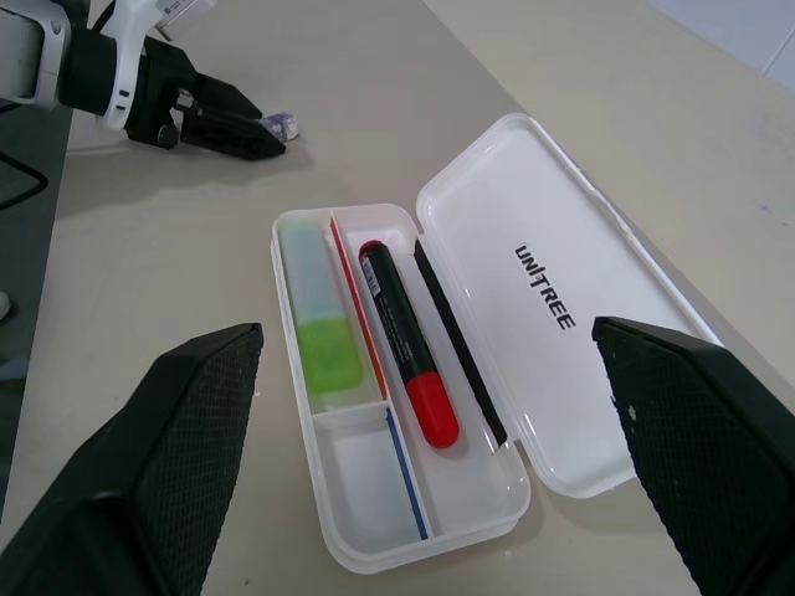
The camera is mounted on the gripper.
* **the red marker @ x=405, y=340 real width (m):** 0.017
